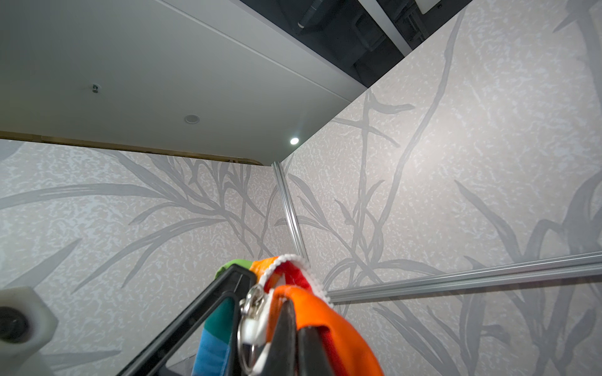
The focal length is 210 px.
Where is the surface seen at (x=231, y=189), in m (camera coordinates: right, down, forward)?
(-0.228, -0.002, 0.785)

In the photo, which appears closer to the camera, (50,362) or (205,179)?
(50,362)

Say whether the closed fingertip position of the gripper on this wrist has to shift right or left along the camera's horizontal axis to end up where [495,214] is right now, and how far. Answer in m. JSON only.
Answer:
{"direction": "right", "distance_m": 0.454}

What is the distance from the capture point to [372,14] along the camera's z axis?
1.66 metres

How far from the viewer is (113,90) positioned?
63.42 inches

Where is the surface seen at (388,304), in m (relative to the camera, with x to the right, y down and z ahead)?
(0.286, 0.322, 0.634)

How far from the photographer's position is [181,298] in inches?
21.99

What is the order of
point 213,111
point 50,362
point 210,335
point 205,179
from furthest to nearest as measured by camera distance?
point 213,111 → point 205,179 → point 50,362 → point 210,335

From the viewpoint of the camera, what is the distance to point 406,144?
60.2cm

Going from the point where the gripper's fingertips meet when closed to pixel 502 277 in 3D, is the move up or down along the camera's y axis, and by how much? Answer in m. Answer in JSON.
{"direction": "down", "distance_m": 0.120}

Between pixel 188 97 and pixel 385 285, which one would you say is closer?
pixel 385 285

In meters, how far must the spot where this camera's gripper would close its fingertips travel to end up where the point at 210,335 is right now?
0.06

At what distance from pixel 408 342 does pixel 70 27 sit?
2.12 metres

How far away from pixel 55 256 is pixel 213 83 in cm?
170.3

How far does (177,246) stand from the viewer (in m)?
0.60

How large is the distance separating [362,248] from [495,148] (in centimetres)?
41.4

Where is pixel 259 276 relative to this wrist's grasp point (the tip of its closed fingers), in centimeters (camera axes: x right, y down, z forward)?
(-1.8, -0.5, 2.5)

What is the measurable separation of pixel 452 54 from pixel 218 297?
27.63 inches

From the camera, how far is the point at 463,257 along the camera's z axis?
1.680 feet

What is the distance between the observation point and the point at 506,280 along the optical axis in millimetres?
433

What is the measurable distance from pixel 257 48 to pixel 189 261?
5.321 feet

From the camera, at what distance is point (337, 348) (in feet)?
0.23

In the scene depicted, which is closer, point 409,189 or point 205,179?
point 409,189

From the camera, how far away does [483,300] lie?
485 millimetres

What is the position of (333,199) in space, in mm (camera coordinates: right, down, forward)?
(148, 34, 776)

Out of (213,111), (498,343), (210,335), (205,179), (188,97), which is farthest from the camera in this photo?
(213,111)

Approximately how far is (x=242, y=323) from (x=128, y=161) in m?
0.68
